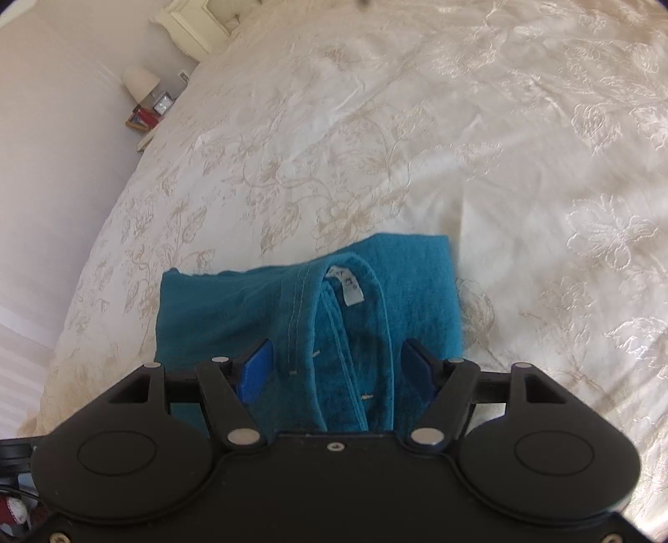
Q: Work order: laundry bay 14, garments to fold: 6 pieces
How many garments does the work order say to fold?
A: 6 pieces
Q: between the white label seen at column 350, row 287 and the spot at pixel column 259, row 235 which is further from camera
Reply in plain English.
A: the spot at pixel column 259, row 235
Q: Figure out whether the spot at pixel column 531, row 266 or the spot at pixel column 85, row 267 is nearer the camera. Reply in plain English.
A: The spot at pixel column 531, row 266, by the look of it.
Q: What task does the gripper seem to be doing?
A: Folding or picking up a garment
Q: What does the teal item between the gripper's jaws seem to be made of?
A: Woven fabric
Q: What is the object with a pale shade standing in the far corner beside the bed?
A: It is a small table lamp.
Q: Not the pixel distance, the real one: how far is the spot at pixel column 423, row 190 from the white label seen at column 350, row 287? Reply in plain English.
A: The distance is about 4.9 inches.
